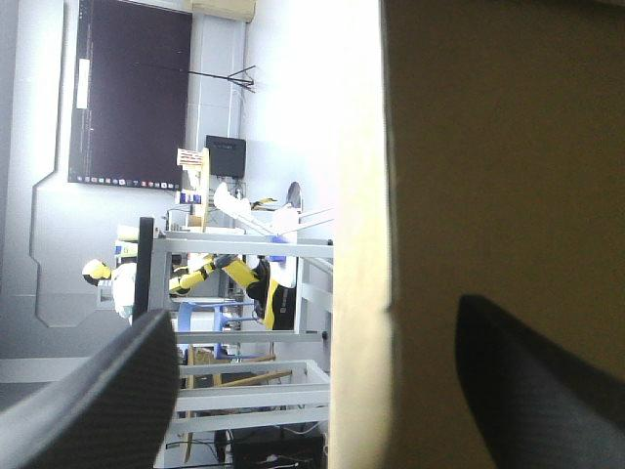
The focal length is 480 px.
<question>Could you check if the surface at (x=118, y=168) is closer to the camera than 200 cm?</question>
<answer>No.</answer>
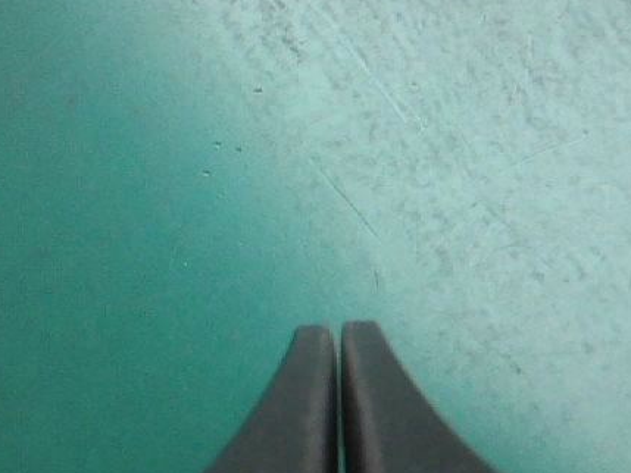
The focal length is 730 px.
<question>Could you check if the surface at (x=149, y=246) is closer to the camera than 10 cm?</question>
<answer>No.</answer>
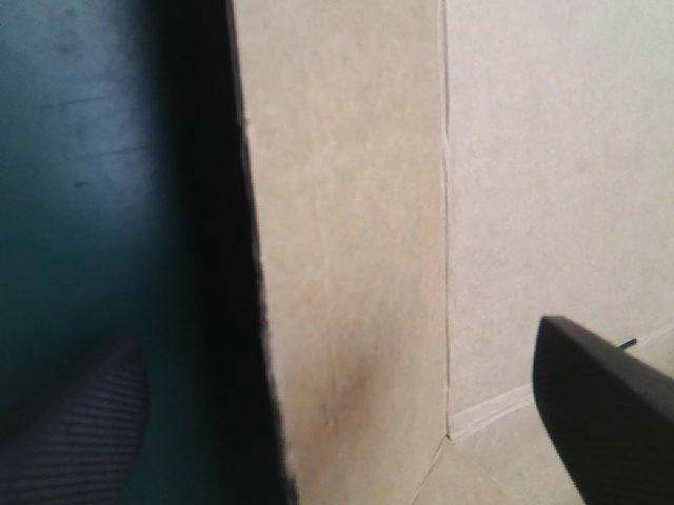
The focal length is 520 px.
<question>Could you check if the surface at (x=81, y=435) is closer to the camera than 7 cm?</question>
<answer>No.</answer>
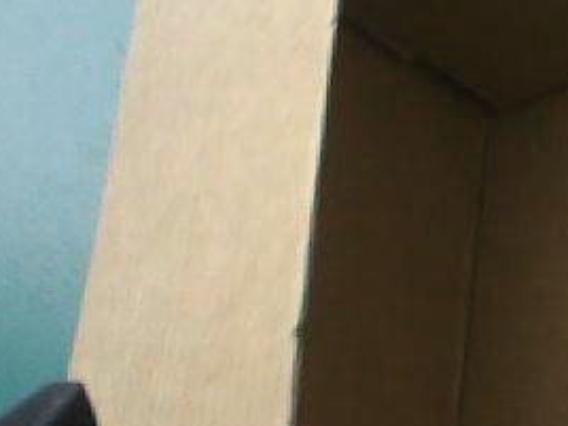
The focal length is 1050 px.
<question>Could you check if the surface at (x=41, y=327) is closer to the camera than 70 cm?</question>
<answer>Yes.</answer>
